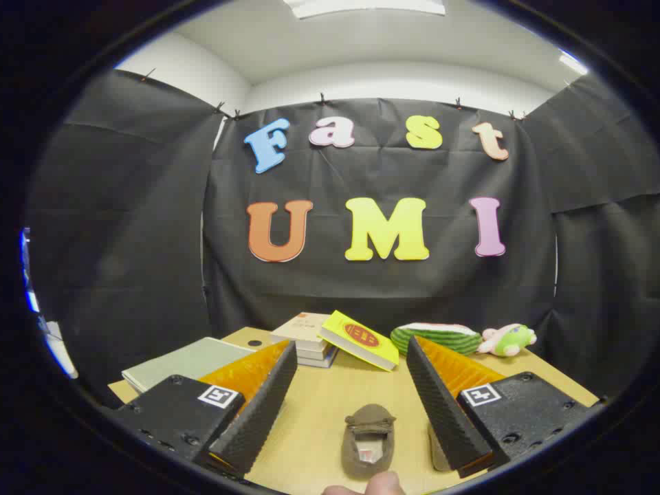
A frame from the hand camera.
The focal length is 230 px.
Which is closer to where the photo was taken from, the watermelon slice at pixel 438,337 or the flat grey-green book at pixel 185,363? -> flat grey-green book
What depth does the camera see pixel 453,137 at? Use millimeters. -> 884
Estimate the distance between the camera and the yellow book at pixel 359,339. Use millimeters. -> 611
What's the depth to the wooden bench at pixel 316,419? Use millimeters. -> 336
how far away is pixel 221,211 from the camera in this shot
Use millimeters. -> 1079
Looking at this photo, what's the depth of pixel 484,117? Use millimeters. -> 837
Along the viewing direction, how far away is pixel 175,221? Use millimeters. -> 920
